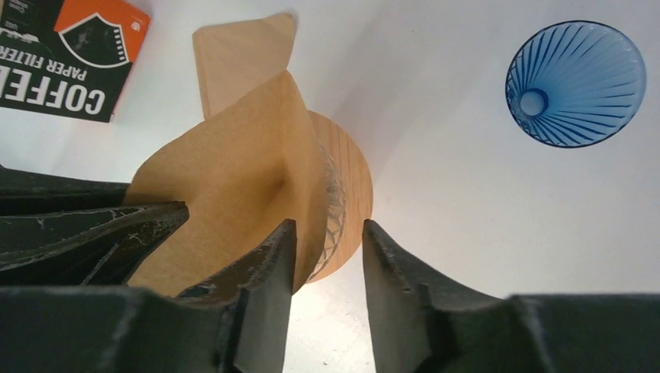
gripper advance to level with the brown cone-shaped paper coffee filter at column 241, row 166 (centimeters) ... 3
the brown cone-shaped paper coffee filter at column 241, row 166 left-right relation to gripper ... left
